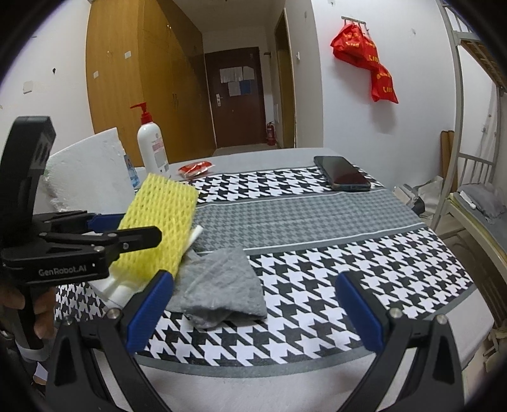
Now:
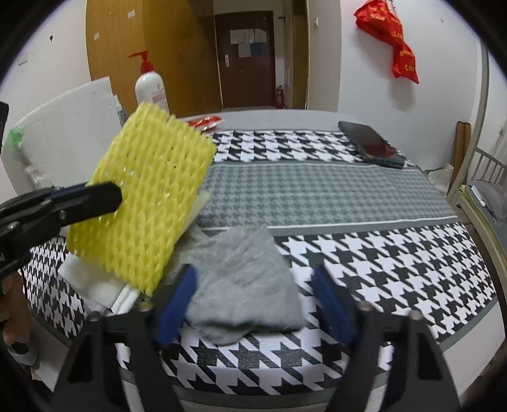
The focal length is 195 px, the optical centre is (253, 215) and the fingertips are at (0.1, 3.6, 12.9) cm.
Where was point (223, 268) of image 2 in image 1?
[208, 273]
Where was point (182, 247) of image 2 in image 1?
[181, 264]
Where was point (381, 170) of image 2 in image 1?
[348, 195]
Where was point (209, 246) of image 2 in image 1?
[201, 262]
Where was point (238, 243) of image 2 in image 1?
[220, 258]
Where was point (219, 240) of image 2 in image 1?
[208, 258]
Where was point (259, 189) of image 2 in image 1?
[241, 222]
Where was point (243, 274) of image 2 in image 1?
[222, 278]
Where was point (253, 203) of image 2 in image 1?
[235, 233]
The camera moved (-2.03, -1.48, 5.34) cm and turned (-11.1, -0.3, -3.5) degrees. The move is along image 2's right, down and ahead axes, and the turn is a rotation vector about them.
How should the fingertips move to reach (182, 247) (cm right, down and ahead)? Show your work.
Same point in image 1: (181, 264)
Lens distortion: too large to triangulate
Depth ≈ 13.5 cm
Right of the camera ≈ -5.3 cm
Down from the camera ≈ 2.3 cm
From the fingertips = (right, down, depth) − fingertips = (-5.3, 2.3, 13.5) − (0.1, 3.6, 12.9) = (-5.4, -1.3, 0.6) cm
Would the fingertips close on that exact spot? no
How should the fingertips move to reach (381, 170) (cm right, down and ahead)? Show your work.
Same point in image 1: (348, 195)
Lens distortion: too large to triangulate
Depth ≈ 22.3 cm
Right of the camera ≈ 17.9 cm
Down from the camera ≈ -6.4 cm
From the fingertips = (right, down, depth) − fingertips = (17.9, -6.4, 22.3) − (0.1, 3.6, 12.9) = (17.8, -10.0, 9.4) cm
Would the fingertips close on that exact spot? no
